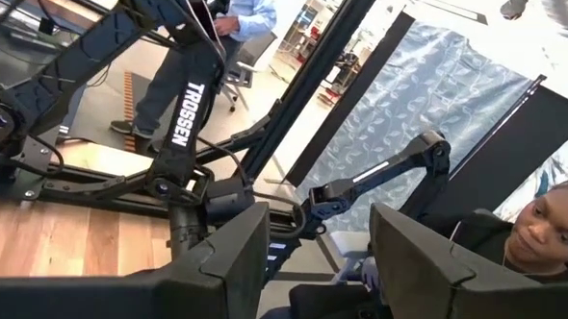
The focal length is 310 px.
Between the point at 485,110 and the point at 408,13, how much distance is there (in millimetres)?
873

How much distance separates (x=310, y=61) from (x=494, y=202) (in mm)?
1697

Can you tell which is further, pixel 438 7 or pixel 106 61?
pixel 438 7

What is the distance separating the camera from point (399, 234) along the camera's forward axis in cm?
8.1

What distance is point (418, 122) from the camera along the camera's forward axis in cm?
200.5

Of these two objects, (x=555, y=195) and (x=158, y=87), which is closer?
(x=555, y=195)

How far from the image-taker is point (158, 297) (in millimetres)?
36

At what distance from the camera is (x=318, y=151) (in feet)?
8.207

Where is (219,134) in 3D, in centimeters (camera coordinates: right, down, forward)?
(-60.6, -24.3, 300.6)

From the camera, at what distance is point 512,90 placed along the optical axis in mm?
1689

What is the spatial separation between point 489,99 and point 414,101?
0.432m

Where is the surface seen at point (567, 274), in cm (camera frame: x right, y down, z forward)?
(62.1, 25.2, 64.8)

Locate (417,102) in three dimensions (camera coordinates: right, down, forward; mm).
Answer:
(881, -378, 2026)

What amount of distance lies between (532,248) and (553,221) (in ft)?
0.238

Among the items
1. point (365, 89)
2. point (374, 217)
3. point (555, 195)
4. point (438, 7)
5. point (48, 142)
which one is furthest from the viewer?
point (438, 7)

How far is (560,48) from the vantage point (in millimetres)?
2707

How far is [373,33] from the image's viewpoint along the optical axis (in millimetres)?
3420

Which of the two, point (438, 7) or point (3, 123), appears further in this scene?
point (438, 7)

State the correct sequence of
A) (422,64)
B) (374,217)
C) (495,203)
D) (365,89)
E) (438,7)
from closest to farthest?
(374,217) → (495,203) → (422,64) → (365,89) → (438,7)

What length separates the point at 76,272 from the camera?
419mm

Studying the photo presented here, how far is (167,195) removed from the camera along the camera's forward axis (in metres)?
0.437

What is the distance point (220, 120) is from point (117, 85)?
0.985 metres

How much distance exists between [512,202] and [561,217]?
1.245 meters
